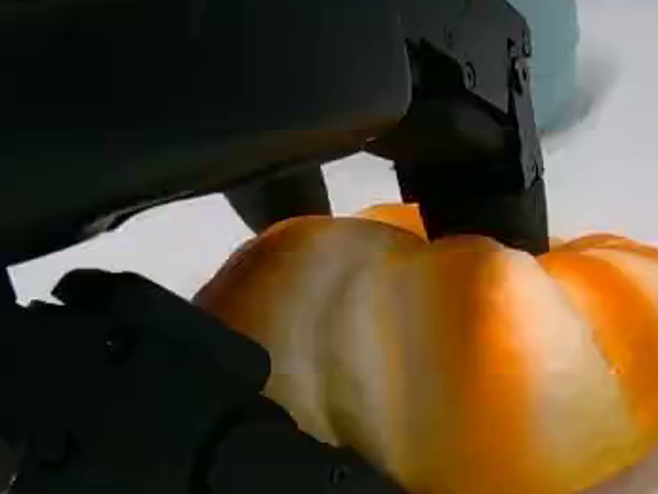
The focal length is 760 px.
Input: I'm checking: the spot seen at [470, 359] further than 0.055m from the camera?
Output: Yes
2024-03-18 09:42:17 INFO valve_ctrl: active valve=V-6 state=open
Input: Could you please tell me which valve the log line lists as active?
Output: Valve V-6
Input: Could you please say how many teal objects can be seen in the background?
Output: There is one teal object in the background.
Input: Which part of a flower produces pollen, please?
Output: The anther
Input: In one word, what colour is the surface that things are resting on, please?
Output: White
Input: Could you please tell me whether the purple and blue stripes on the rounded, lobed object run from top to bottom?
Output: The stripes do run roughly from top to bottom, but they are orange and cream rather than purple and blue.
